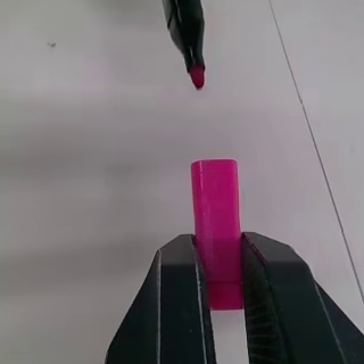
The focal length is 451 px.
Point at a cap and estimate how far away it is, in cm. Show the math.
Location: (215, 214)
Endpoints: (214, 160), (223, 309)
Size in pixels = √((223 − 214)² + (309 − 160)²) = 149 px
Actual size ≈ 3.3 cm
Depth = focal length × actual size / size in pixels = 451 × 3.3 / 149 = 10.0 cm
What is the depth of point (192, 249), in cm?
9.1
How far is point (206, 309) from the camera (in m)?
0.069
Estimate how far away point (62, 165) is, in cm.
19.9
